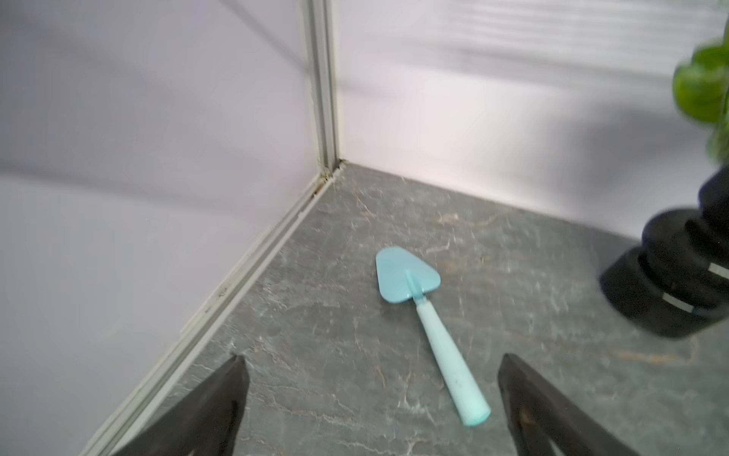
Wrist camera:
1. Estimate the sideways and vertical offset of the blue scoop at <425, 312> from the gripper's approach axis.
Right by 6 centimetres, down by 11 centimetres.
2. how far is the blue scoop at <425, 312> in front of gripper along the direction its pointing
14 centimetres.
